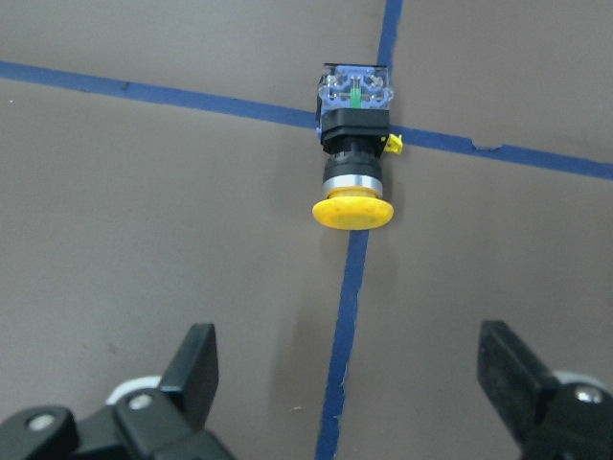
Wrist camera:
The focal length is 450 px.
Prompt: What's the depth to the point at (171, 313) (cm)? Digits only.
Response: 22.0

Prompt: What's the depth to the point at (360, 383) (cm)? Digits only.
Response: 21.7

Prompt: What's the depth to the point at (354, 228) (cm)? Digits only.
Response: 22.6

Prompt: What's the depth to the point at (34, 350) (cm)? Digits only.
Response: 21.3

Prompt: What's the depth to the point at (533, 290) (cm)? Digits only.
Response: 23.1

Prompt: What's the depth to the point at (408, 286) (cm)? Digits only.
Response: 22.8

